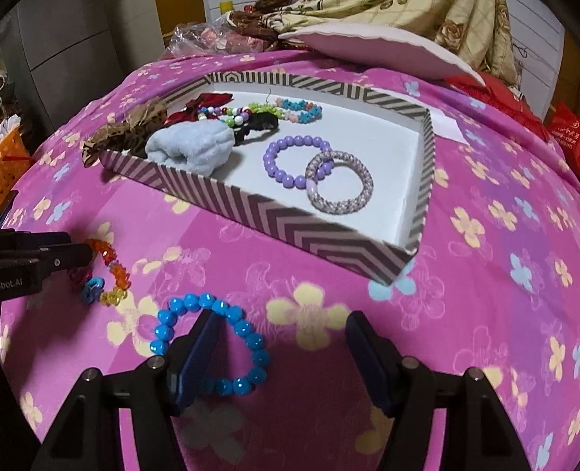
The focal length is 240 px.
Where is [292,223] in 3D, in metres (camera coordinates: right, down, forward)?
(0.001, -0.006, 0.130)

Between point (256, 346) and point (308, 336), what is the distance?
1.08 inches

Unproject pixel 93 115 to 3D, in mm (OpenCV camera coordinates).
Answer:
(-489, -318, 402)

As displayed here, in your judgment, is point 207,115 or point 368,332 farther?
point 207,115

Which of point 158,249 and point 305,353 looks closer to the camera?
point 305,353

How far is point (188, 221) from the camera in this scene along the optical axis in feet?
0.550

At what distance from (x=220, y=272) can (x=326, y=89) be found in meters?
0.262

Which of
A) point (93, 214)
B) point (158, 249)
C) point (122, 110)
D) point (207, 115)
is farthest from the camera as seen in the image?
point (122, 110)

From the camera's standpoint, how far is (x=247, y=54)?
1.850 feet

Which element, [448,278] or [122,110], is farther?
[122,110]

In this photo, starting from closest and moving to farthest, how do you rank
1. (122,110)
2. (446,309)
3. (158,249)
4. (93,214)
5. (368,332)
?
1. (368,332)
2. (446,309)
3. (158,249)
4. (93,214)
5. (122,110)

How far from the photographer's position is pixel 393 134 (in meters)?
0.239

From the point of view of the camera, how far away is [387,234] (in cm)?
15.6

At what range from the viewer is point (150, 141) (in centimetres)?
17.9

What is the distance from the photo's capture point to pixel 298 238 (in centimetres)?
14.0

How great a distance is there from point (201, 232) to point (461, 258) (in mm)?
190

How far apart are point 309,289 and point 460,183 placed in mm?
193

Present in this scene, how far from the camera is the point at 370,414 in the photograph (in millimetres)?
91

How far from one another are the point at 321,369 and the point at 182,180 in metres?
0.146

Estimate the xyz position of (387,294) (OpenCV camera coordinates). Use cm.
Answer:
(5.8, 3.4, 13.0)

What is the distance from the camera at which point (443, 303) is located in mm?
125

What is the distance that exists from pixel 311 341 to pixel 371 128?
0.764 feet

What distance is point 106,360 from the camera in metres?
0.103
